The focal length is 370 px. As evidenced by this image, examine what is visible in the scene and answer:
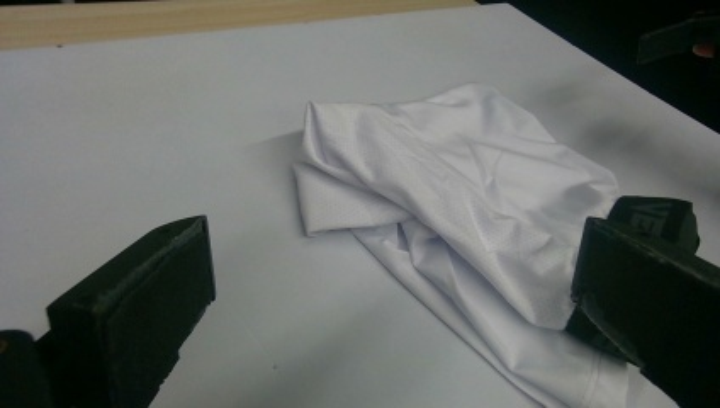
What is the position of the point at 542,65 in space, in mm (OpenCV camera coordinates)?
(224, -171, 450)

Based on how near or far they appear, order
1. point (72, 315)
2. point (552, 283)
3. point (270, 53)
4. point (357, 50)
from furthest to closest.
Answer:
1. point (357, 50)
2. point (270, 53)
3. point (552, 283)
4. point (72, 315)

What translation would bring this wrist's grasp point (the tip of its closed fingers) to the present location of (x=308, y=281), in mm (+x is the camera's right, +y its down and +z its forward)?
(-35, 30, 67)

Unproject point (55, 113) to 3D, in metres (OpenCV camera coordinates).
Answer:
(-0.172, -0.051, 0.206)

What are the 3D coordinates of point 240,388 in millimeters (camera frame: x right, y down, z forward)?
(-47, 72, 144)

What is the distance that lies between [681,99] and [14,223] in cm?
72.1

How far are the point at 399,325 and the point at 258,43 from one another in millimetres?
256

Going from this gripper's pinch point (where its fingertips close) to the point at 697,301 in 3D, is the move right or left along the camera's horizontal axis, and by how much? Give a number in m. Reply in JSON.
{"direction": "right", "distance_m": 0.047}

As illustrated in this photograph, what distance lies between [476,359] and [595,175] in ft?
0.725

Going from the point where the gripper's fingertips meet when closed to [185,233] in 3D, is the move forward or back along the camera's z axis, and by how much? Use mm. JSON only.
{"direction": "back", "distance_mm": 37}

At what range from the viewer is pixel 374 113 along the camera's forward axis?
0.230 m

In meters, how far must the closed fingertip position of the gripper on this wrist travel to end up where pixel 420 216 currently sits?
0.088

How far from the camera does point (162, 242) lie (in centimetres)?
7.2

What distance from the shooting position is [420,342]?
176 mm

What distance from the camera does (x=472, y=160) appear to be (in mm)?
277

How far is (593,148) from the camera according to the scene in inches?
13.72

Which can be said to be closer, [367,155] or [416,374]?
[416,374]

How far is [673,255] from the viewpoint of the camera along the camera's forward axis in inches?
2.63

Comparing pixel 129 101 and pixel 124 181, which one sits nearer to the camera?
pixel 124 181

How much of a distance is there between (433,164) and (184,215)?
142 millimetres

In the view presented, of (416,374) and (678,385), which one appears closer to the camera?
(678,385)

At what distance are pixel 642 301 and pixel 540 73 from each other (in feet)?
1.407

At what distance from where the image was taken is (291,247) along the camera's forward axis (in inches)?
7.49

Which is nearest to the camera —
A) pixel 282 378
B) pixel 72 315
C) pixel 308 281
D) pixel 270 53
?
pixel 72 315

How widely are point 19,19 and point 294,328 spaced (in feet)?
1.071

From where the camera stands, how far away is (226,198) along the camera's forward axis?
0.199m

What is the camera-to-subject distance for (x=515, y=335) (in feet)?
0.632
